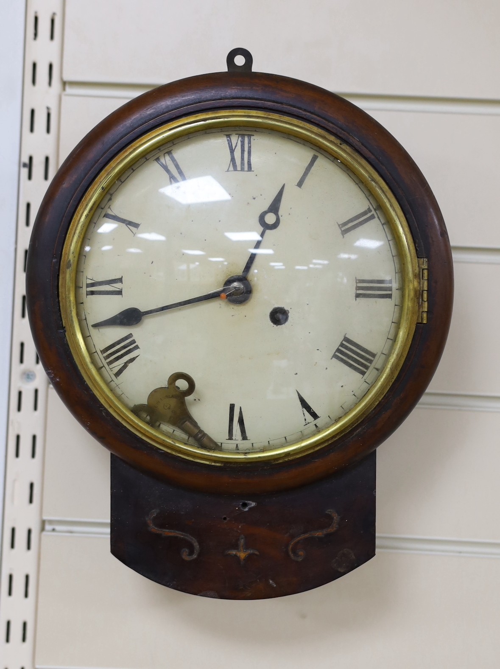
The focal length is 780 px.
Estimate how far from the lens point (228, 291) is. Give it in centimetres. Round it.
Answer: 49 centimetres
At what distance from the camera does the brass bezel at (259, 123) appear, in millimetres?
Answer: 495 millimetres
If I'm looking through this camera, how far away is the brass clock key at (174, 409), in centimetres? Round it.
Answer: 50 centimetres
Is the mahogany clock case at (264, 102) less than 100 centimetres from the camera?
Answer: Yes
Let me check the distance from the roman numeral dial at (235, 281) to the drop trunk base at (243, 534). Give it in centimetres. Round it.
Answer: 16 centimetres
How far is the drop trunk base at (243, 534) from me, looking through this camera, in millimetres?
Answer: 503 millimetres
